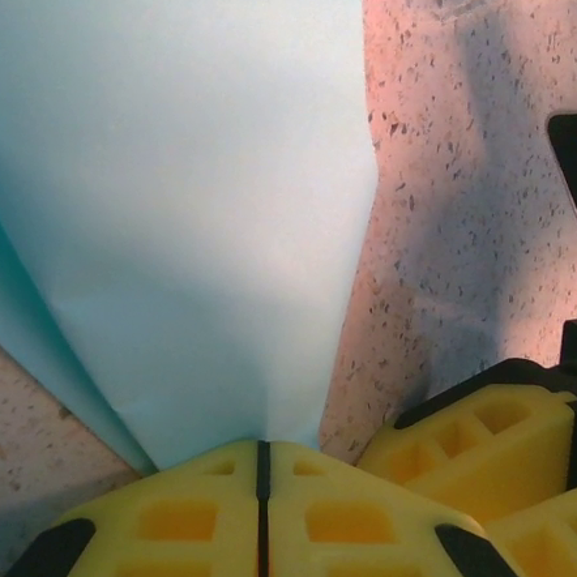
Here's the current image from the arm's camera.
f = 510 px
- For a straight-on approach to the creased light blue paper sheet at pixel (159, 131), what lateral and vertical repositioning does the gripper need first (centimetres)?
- 1.4 cm left; 6.0 cm up.
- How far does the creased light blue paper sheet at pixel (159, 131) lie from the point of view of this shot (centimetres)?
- 6.8 cm.
